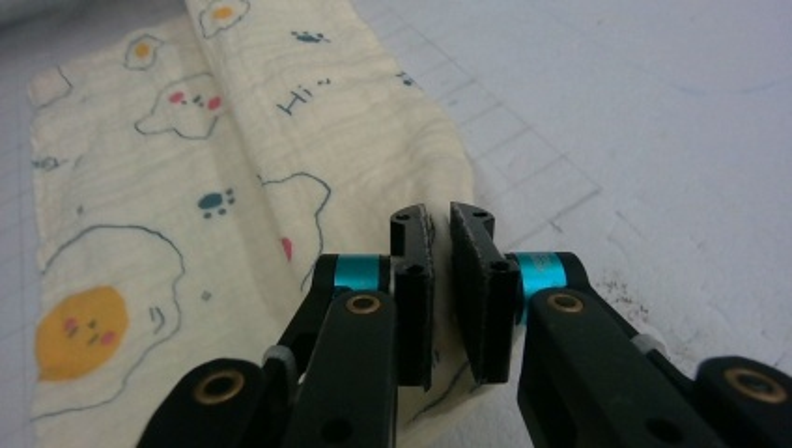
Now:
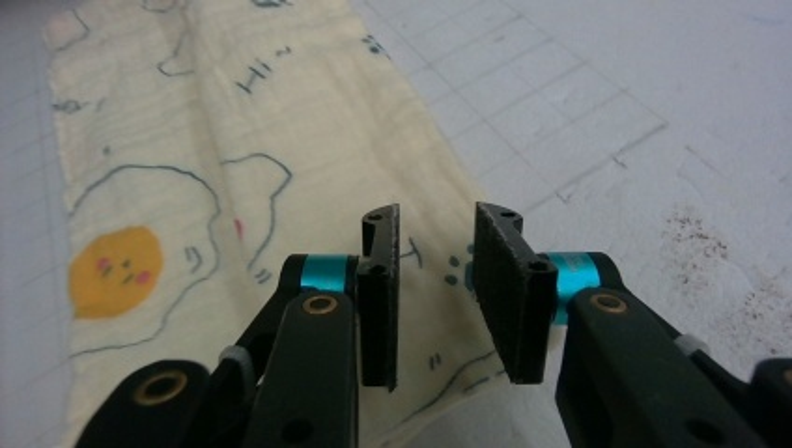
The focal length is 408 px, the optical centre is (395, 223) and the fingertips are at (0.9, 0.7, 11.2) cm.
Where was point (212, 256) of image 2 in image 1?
[174, 316]
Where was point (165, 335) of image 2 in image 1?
[126, 395]
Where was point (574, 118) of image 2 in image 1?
[517, 182]
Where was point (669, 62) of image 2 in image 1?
[605, 128]
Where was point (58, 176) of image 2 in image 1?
[34, 233]
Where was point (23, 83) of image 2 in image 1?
[5, 138]
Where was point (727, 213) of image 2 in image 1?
[650, 278]
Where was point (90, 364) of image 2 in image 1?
[50, 428]
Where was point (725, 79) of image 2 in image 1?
[654, 146]
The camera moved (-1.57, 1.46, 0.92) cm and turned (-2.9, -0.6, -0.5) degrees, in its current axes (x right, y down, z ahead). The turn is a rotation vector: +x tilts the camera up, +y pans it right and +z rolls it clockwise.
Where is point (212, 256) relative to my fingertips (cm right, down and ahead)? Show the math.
Same point in image 1: (174, 316)
Lens distortion: small
Without the rotation = (174, 316) rotated by (2.9, 0.6, 0.5) degrees = (181, 292)
Disparity in y = 292 - 256 = 36 px
Pixels from centre = 292 - 223 = 69 px
Depth = (focal length * move down - pixels from centre * move ahead) / disparity = (408 * 1.46 - 69 * 0.92) / 36 = (595.68 - 63.48) / 36 = 532.2 / 36 = 14.8 cm
Right of the camera = (x - centre x) * depth / focal length = (212 - 395) * 14.8 / 408 = -6.6 cm
Down from the camera = (y - centre y) * depth / focal length = (256 - 223) * 14.8 / 408 = 1.2 cm
Offset = (right, down, depth) - fingertips = (-6.6, 1.2, 14.8) - (0.9, 0.7, 11.2) = (-7.5, 0.5, 3.6) cm
Would closing now pinch that exact spot? no
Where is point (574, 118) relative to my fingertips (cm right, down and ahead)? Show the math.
Same point in image 1: (517, 182)
Lens distortion: small
Without the rotation = (517, 182) rotated by (2.9, 0.6, 0.5) degrees = (523, 162)
Disparity in x = 523 - 574 = -51 px
Pixels from centre = 523 - 395 = 128 px
Depth = (focal length * move right - pixels from centre * move ahead) / disparity = (408 * (-1.57) - 128 * 0.92) / (-51) = (-640.56 - 117.76) / (-51) = -758.32 / (-51) = 14.9 cm
Right of the camera = (x - centre x) * depth / focal length = (574 - 395) * 14.9 / 408 = 6.5 cm
Down from the camera = (y - centre y) * depth / focal length = (118 - 223) * 14.9 / 408 = -3.8 cm
Offset = (right, down, depth) - fingertips = (6.5, -3.8, 14.9) - (0.9, 0.7, 11.2) = (5.6, -4.5, 3.7) cm
Would closing now pinch that exact spot? no
